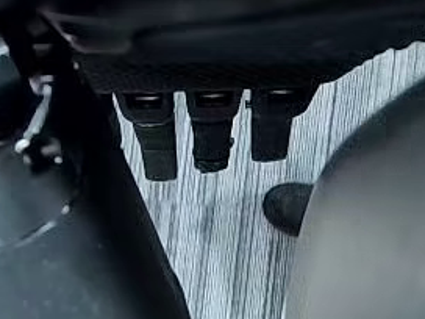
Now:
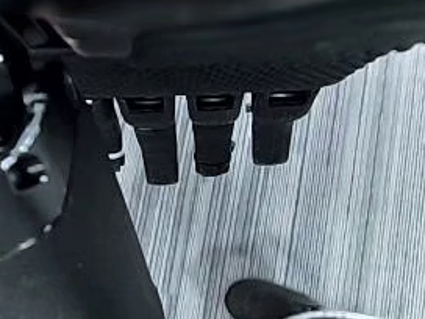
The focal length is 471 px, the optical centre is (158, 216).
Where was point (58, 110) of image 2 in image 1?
on the gripper
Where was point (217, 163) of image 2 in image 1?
on the gripper
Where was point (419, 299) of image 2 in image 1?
out of view
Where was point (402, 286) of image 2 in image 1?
out of view
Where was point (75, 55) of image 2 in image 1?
on the gripper
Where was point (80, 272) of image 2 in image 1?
on the gripper
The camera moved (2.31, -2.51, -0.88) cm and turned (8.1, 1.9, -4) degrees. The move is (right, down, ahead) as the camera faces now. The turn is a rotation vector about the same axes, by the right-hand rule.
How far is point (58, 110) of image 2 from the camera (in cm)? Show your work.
In image 1: it moves with the camera, so can't triangulate
Estimated depth ≈ 6.1 cm
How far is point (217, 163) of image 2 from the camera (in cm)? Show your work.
In image 1: it moves with the camera, so can't triangulate
Estimated depth ≈ 15.7 cm
